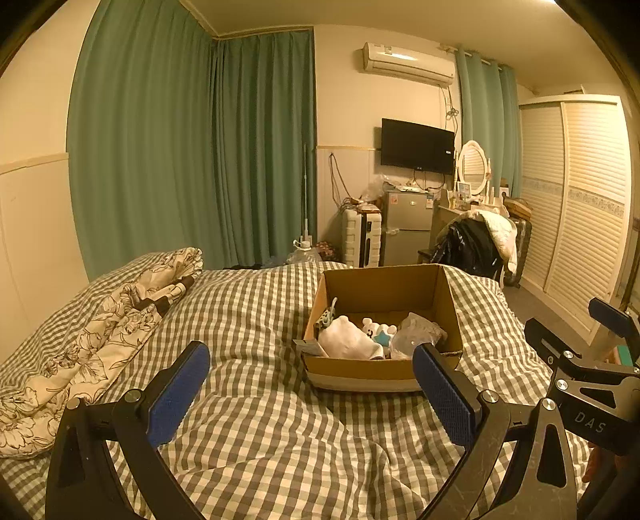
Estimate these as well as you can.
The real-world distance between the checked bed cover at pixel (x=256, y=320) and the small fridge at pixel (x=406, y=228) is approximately 1.68m.
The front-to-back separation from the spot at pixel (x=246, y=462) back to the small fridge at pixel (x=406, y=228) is 1.62m.
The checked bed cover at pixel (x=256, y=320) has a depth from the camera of 0.43m.
